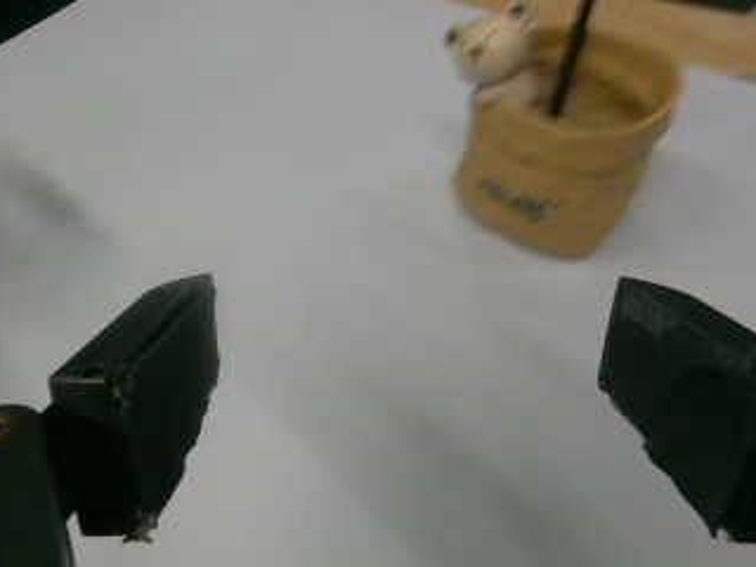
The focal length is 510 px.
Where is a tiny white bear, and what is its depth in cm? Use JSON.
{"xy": [490, 41], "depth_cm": 18.3}
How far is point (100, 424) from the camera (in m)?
0.063
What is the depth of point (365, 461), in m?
0.205
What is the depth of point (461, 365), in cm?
22.2
